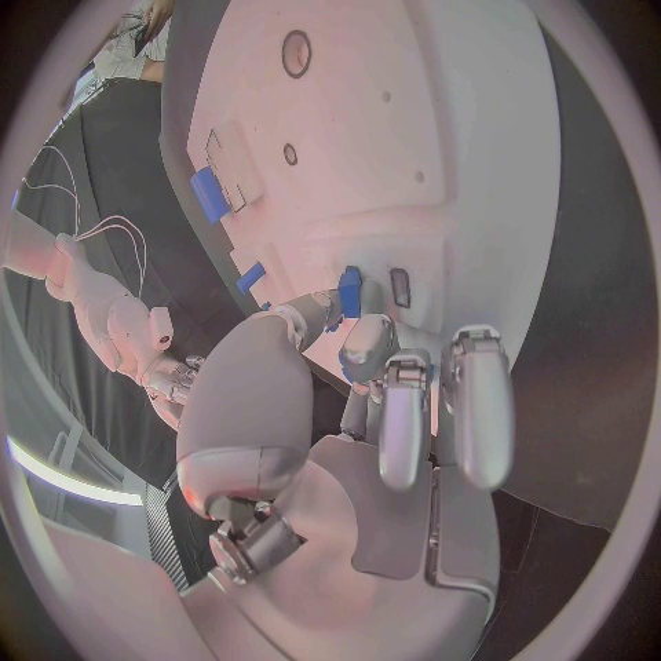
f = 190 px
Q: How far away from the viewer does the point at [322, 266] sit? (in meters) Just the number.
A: 0.153
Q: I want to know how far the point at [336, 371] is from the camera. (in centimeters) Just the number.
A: 30.3
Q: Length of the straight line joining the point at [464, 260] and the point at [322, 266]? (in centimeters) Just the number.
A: 10.8
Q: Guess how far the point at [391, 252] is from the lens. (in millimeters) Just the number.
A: 98
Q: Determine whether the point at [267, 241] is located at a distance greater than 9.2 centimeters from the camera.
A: yes
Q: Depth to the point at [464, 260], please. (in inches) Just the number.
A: 3.0
